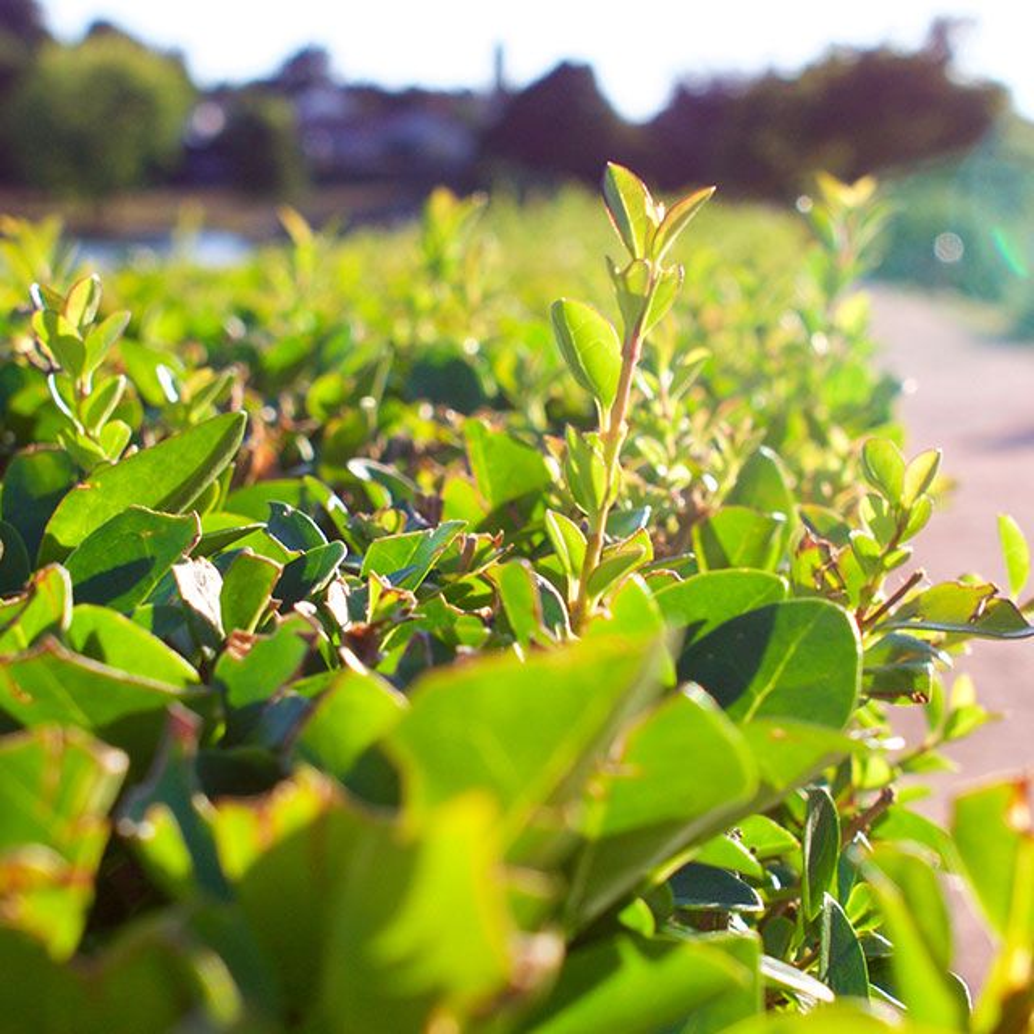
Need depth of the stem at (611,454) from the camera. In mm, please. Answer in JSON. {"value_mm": 340}
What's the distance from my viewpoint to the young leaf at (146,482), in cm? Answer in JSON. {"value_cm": 37.2}
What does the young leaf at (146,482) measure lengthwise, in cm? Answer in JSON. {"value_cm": 4.9}
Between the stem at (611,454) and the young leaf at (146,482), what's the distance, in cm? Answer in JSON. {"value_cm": 9.9}
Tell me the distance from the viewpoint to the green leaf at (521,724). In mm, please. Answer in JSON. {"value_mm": 248}
